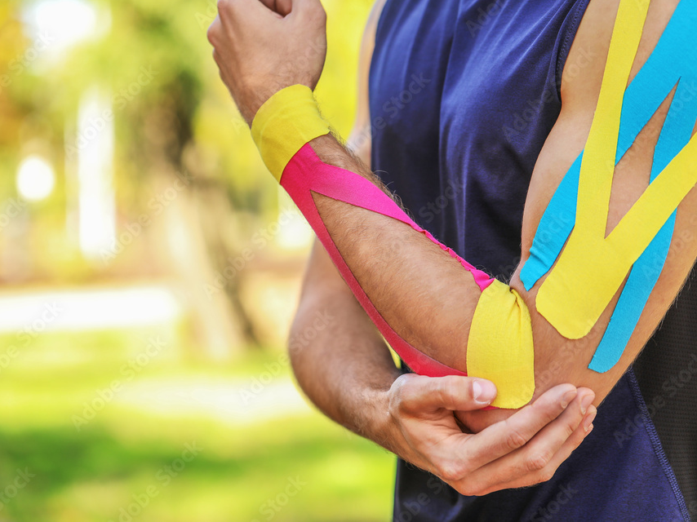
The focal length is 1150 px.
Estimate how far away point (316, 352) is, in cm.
98.9
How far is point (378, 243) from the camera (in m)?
0.78
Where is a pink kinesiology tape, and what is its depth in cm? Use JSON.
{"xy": [373, 201], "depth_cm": 78.7}
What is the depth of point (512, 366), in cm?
74.2
